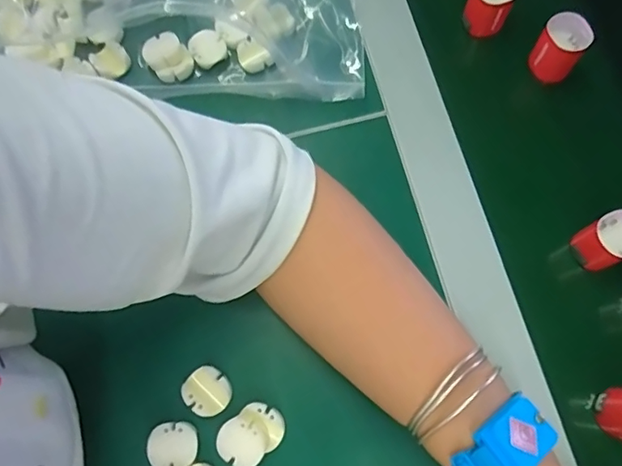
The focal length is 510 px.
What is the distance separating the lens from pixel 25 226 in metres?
0.159

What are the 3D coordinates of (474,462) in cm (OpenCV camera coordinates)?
(7.6, 10.8, 23.7)

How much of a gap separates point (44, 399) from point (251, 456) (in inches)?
4.62

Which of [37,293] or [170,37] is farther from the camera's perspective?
[170,37]

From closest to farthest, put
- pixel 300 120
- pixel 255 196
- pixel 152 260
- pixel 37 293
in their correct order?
1. pixel 37 293
2. pixel 152 260
3. pixel 255 196
4. pixel 300 120

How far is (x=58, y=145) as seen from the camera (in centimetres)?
16.2

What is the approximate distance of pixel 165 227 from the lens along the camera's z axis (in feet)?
0.690

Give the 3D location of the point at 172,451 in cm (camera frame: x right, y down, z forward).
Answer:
(-7.9, 12.4, 28.7)

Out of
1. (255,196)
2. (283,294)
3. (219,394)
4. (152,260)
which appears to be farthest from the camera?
(219,394)

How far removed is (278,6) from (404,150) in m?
0.144

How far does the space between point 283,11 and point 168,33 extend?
0.276 feet

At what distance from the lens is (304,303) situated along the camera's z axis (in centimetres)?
27.0

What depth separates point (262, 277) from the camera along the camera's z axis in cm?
27.2

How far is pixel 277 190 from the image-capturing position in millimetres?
250

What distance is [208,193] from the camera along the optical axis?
22.1cm

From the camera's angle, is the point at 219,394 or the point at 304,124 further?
the point at 304,124

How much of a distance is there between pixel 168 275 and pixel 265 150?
8.0 cm

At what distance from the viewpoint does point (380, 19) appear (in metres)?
0.371

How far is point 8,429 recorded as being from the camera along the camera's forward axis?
0.642 ft

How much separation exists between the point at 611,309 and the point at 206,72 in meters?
0.333

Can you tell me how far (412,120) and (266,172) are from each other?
14.7 cm

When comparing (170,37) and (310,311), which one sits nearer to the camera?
(310,311)

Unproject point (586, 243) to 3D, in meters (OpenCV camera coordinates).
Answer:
(0.177, 0.007, 0.325)
